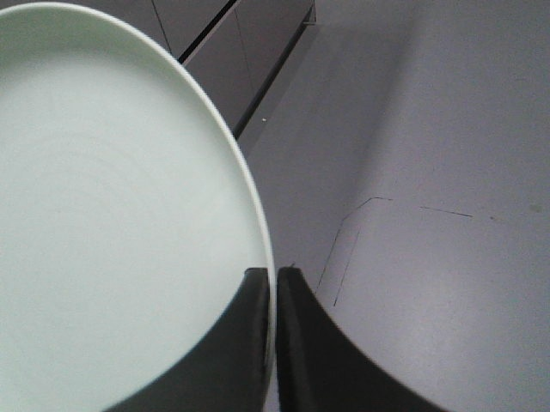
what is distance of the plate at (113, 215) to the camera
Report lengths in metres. 0.170
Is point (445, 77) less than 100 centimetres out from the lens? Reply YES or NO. NO
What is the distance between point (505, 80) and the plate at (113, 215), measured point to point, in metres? 1.793
